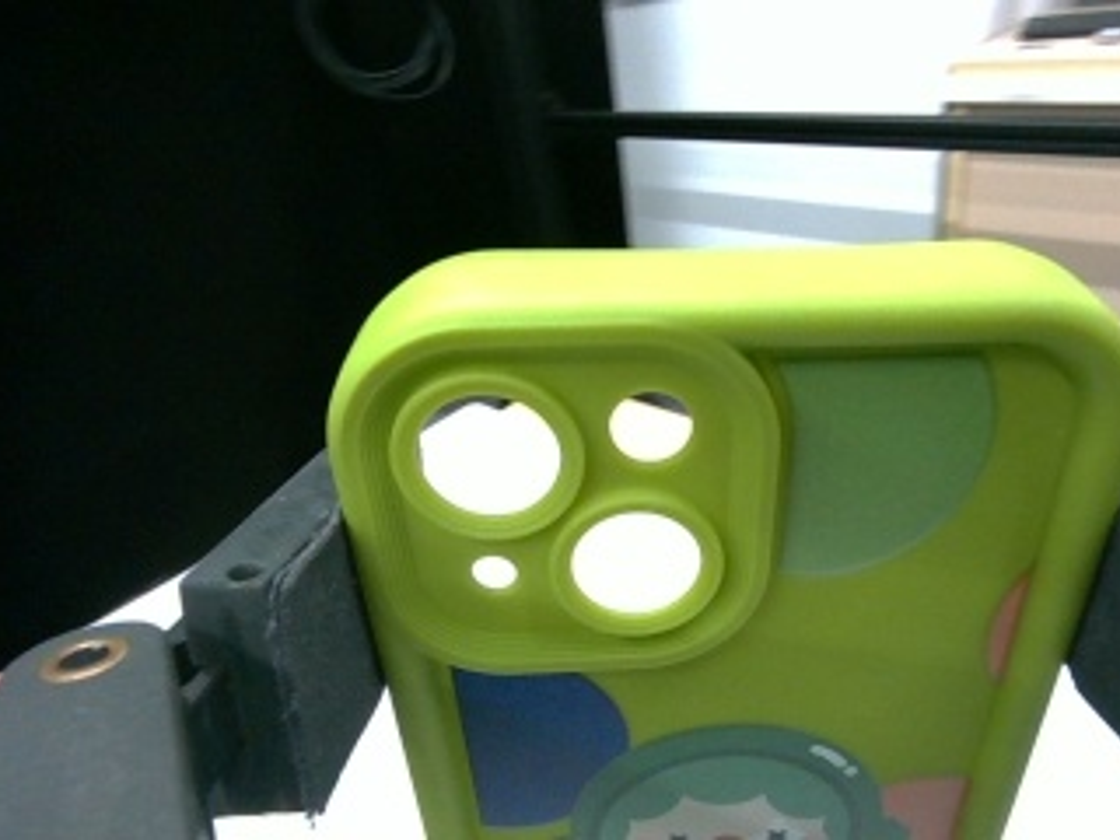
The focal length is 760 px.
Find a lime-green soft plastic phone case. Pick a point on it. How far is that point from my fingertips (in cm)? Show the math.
Where the fingertips would meet: pixel (708, 463), depth ~ 11.2 cm
Lime-green soft plastic phone case: pixel (719, 631), depth ~ 7.9 cm
Forward = object depth - fingertip depth = 7.9 - 11.2 = -3.3 cm
Right of the fingertips ~ -0.1 cm
Down from the fingertips ~ 1.6 cm
Straight-line distance = sqrt(forward**2 + right**2 + down**2) = sqrt((-3.3)**2 + (-0.1)**2 + 1.6**2) = 3.7 cm
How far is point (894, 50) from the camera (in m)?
1.274
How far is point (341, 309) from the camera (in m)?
1.418
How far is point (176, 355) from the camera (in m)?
1.200
